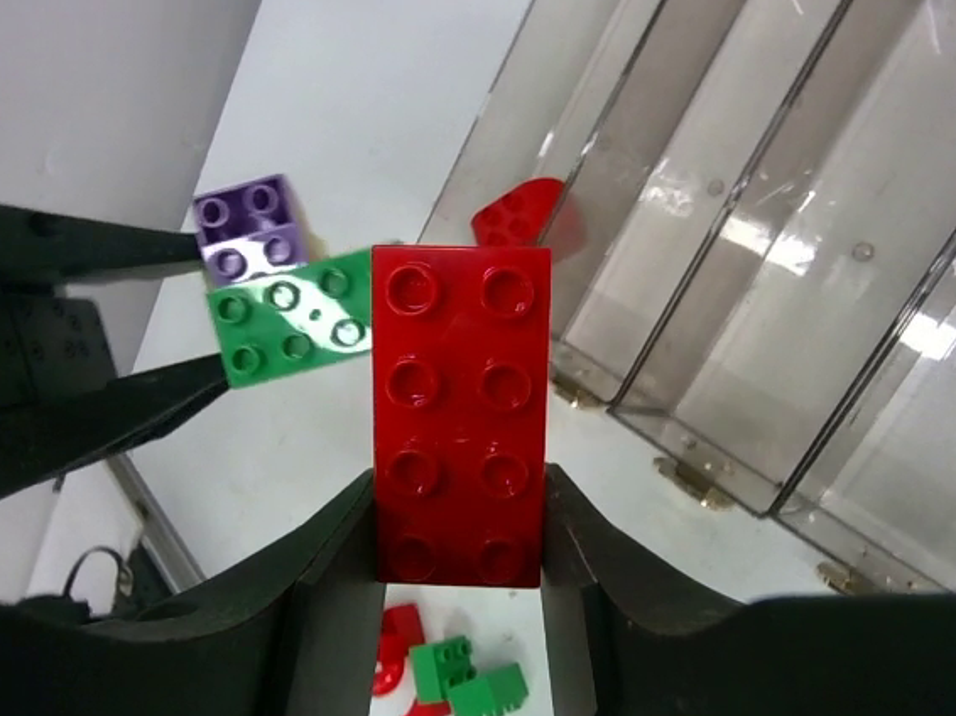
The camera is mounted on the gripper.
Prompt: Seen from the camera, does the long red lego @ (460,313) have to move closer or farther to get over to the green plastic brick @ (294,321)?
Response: farther

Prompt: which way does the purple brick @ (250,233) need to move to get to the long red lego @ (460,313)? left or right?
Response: right

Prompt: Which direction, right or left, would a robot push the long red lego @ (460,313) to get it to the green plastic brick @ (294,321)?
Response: left

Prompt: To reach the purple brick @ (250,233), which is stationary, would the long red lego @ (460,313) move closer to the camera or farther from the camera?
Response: farther

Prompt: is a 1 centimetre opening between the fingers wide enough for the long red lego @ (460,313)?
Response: no

